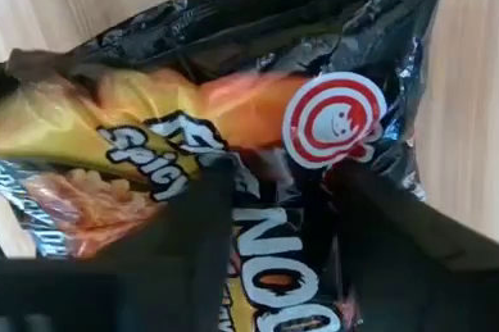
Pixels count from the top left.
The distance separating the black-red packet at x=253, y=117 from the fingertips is 3 centimeters.
